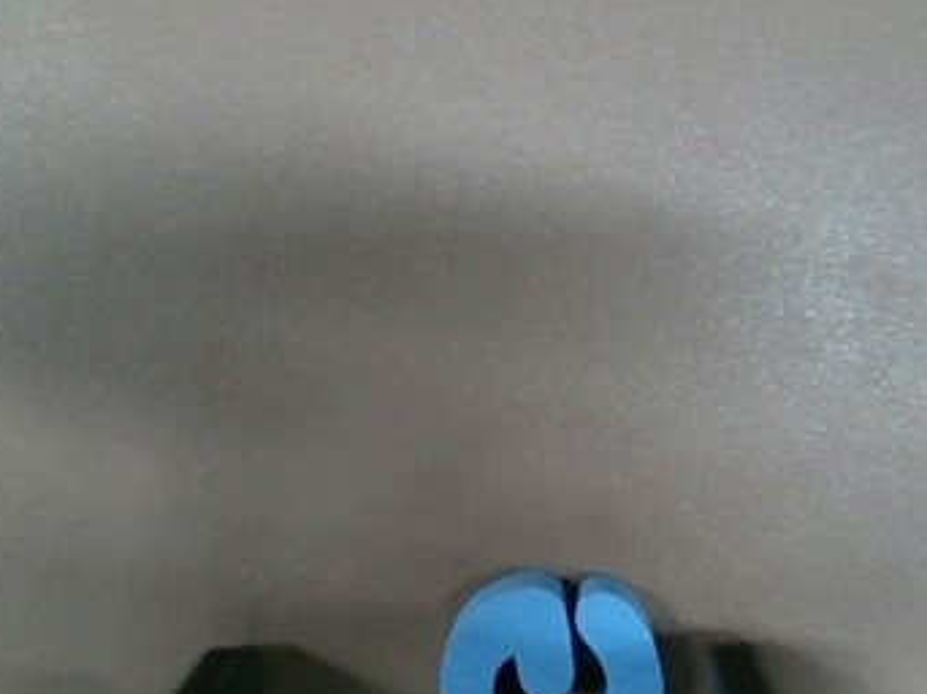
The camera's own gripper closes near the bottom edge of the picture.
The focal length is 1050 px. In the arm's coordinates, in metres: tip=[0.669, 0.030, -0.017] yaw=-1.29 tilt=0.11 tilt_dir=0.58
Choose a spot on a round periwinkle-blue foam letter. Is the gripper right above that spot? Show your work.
Round periwinkle-blue foam letter: at (548, 687)
Going straight down, the gripper lands at: (482, 684)
Error right in the picture ≈ 0.012 m
Error up in the picture ≈ 0.008 m
Picture right, in the arm's axes = (cos(yaw), sin(yaw)) = (cos(-1.29), sin(-1.29)) = (0.277, -0.961)
Picture up, in the arm's axes = (-sin(yaw), cos(yaw)) = (0.961, 0.277)
Move = error right · picture right + error up · picture up = 0.012 · (0.277, -0.961) + 0.008 · (0.961, 0.277) = (0.011, -0.009) m
Target = tip + move = (0.669, 0.030) + (0.011, -0.009) = (0.680, 0.021) m
Distance to move = √(0.011² + (-0.009)²) = 0.014 m
Lined up (within 0.02 m)? 0.014 < 0.02, so yes
